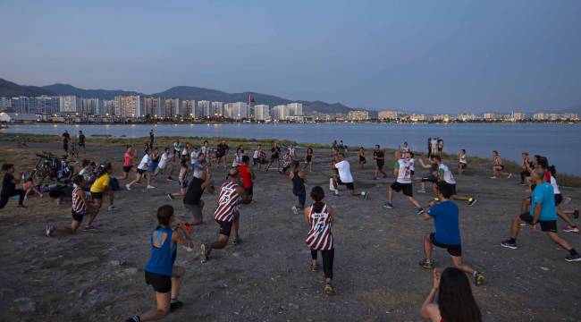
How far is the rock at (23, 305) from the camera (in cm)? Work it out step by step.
Edges: (14, 303), (36, 303)
Actual span ≈ 31.0 cm
Span in the image = 36 − 14 = 22 px
Focal length ≈ 370 px
Distance from the camera = focal length × actual span ÷ span in the image = 370 × 31.0 ÷ 22 = 521.4 cm
